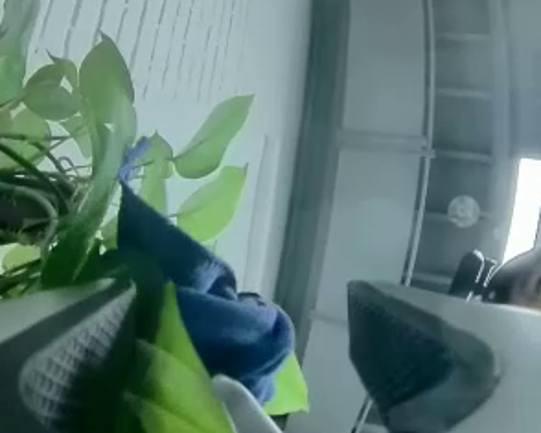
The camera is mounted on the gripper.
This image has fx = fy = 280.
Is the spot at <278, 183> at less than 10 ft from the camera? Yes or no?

Yes

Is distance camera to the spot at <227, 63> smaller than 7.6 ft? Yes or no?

Yes

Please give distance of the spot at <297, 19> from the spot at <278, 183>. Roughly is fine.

4 ft

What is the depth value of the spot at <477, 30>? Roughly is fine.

5 ft

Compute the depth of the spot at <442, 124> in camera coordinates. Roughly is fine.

6 ft

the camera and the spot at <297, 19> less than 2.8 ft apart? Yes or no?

No

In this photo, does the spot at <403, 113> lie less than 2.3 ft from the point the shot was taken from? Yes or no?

No

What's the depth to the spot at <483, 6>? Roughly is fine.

5 ft

